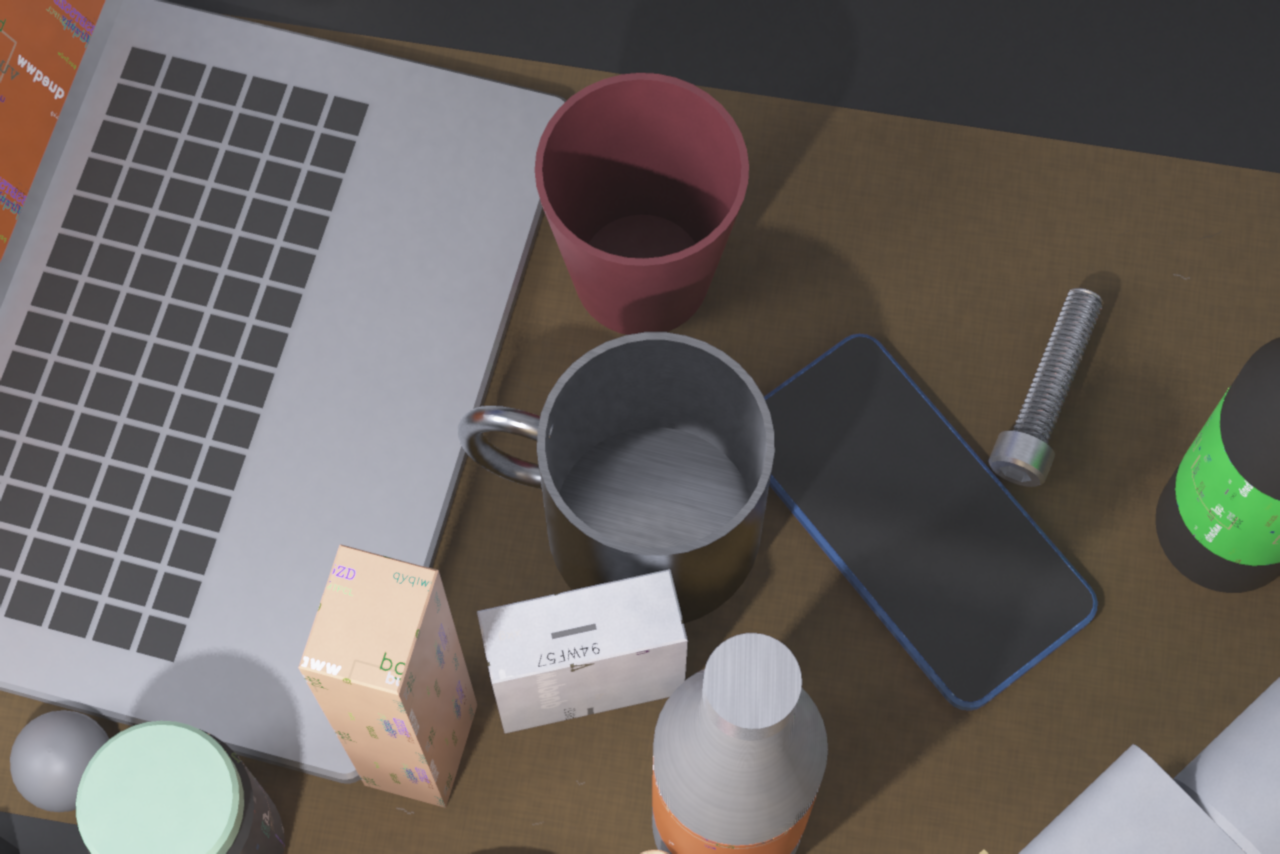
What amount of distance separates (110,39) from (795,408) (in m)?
0.35

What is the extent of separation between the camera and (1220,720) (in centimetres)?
93.8

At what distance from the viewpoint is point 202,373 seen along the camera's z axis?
0.98m

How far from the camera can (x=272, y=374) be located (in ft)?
3.20

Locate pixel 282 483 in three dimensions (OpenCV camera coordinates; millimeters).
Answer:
(-149, 24, 961)

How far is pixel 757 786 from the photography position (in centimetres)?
76.1

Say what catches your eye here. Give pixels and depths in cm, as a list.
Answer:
- mug (645, 466): 97.2 cm

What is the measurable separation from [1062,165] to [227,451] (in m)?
0.39

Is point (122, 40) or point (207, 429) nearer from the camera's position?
point (207, 429)

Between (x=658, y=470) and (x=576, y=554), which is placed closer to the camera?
(x=576, y=554)

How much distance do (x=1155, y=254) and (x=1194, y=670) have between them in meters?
0.19

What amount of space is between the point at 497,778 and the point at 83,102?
1.166 ft

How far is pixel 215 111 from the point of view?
3.347ft

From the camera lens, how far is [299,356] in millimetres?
981

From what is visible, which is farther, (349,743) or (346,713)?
(349,743)

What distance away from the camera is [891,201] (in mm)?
1019

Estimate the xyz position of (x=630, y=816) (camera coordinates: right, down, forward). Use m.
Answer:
(-0.004, 0.156, 0.924)

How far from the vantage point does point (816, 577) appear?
0.96 metres
